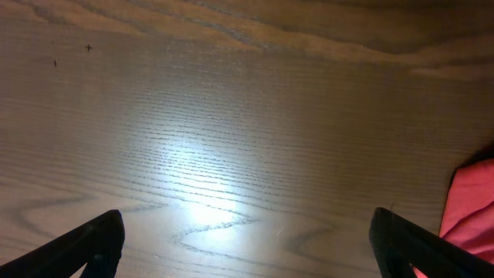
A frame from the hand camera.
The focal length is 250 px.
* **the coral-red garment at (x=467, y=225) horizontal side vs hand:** right
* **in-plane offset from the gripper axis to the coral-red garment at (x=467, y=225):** 242 mm to the right and 128 mm down
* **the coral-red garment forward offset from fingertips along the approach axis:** 137 mm
